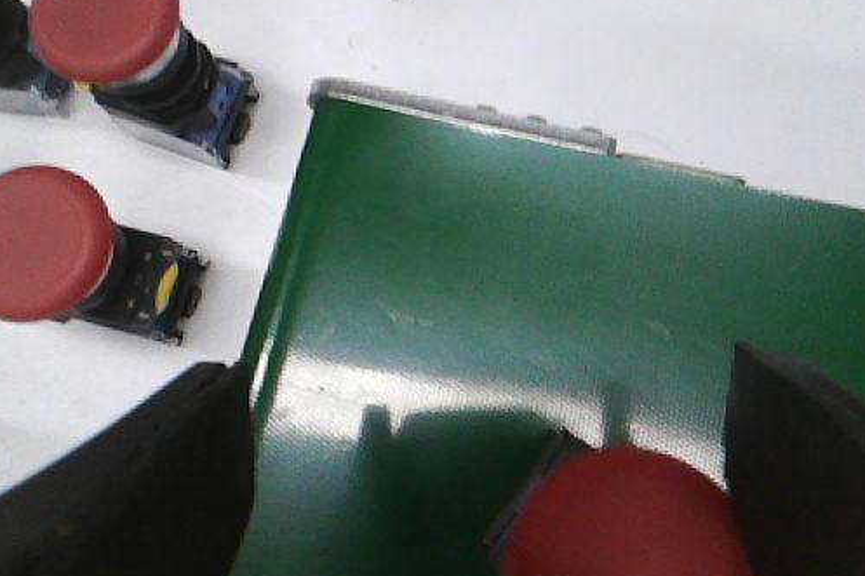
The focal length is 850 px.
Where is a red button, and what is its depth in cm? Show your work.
Position in the image: (30, 249)
Edge pixels: (32, 167), (32, 319)
Size in the image = 319 - 167 = 152 px
True size ≈ 3.6 cm
Distance from the camera = focal length * true size / size in the image = 850 * 3.6 / 152 = 20.1 cm
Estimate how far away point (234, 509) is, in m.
0.108
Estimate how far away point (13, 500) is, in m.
0.076
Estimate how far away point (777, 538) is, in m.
0.106
